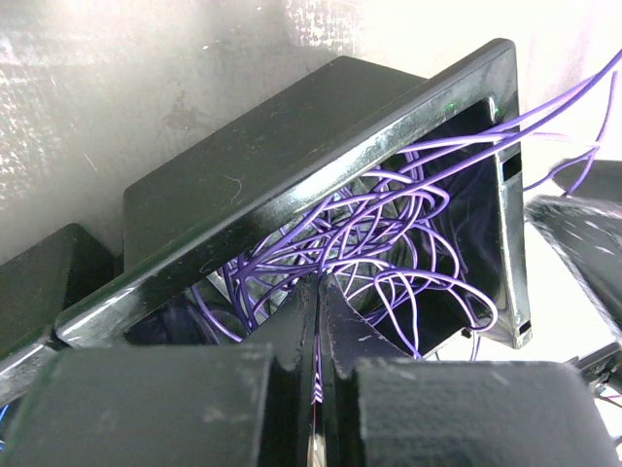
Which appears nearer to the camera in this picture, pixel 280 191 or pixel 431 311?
pixel 280 191

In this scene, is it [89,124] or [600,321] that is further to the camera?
[600,321]

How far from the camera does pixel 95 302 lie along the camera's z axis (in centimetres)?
7.9

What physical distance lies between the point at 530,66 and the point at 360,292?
5.78 inches

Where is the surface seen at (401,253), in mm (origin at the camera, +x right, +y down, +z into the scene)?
(45, 10, 198)

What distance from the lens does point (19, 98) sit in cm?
11.9

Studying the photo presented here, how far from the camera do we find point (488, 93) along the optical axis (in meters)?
0.091

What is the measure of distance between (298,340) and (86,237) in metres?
0.100

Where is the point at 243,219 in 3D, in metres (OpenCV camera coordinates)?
(-0.016, -0.003, 0.083)

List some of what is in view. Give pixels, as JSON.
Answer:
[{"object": "purple cables", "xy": [389, 229]}]

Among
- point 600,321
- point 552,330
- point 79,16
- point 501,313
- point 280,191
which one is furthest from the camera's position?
point 600,321

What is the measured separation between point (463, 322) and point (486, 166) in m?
0.119

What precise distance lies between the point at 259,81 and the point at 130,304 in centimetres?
9.9

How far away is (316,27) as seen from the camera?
0.143 metres

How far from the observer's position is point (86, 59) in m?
0.120

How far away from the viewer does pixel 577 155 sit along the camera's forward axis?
24.7 centimetres

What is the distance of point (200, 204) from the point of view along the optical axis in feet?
0.338

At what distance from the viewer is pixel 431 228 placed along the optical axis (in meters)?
0.159
